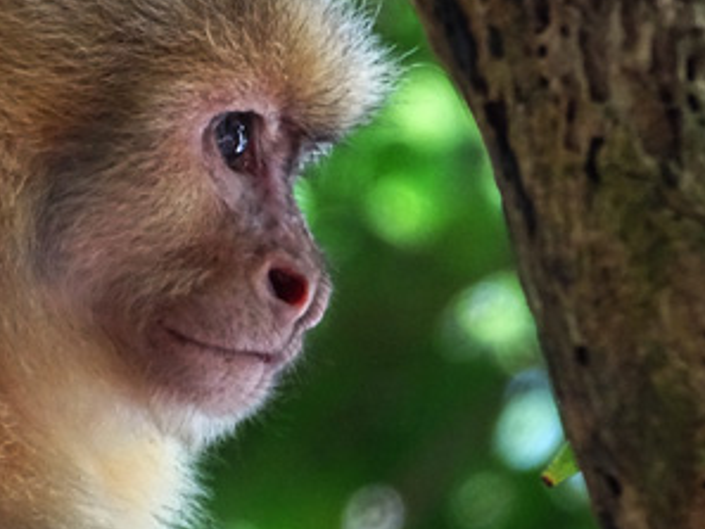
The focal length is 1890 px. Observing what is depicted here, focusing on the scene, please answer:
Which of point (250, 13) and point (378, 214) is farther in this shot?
point (378, 214)

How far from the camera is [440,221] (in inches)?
234

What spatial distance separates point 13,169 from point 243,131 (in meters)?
0.48

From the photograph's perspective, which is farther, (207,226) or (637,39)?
(207,226)

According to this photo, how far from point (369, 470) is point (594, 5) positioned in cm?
346

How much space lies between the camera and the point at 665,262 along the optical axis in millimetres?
2362

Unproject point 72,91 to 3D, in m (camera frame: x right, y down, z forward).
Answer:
(-0.47, -0.29, 3.15)

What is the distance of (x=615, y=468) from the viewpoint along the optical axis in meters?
2.35

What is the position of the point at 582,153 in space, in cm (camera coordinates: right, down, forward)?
(29, -14, 239)

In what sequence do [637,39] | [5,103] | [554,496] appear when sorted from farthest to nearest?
[554,496] > [5,103] > [637,39]

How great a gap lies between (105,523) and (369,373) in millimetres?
2675

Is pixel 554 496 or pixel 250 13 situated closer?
pixel 250 13

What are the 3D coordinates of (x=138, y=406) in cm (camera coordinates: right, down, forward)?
(-37, 24, 323)

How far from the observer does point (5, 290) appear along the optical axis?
2.95m

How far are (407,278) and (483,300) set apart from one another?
32 centimetres

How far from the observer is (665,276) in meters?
2.36

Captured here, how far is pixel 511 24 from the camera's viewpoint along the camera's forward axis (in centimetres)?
239

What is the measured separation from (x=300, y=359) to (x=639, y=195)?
1.34 m

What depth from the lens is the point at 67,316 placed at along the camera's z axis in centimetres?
311

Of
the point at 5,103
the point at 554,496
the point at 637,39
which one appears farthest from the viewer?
the point at 554,496

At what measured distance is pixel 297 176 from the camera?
3.64 m

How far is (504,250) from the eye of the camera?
19.0 feet

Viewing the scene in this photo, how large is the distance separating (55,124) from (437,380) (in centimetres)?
287
